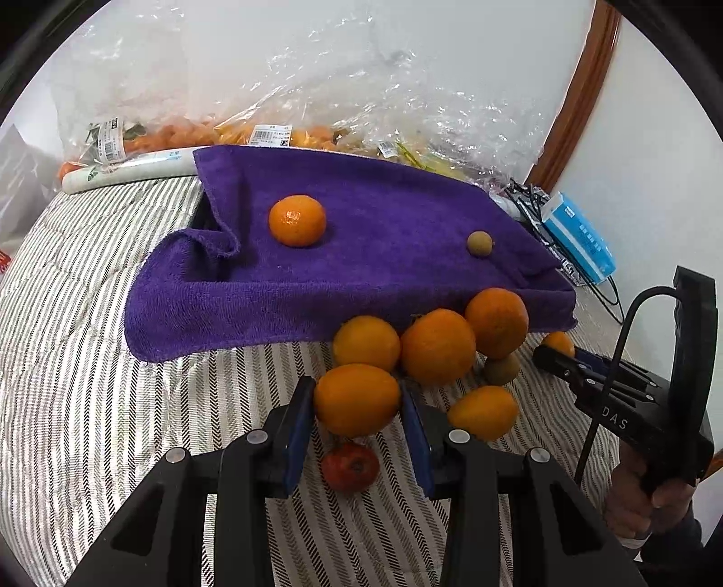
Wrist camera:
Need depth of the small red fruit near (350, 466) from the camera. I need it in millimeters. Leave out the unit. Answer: 102
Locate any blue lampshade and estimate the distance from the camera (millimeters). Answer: Not in this picture
